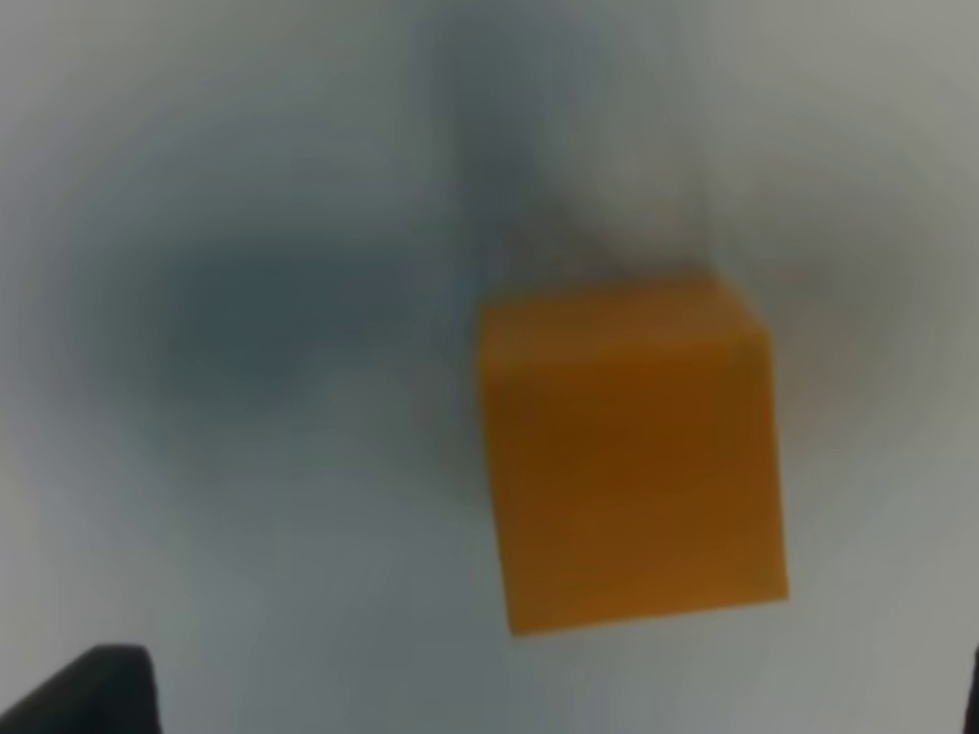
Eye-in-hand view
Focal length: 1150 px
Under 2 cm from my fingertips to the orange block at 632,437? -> no
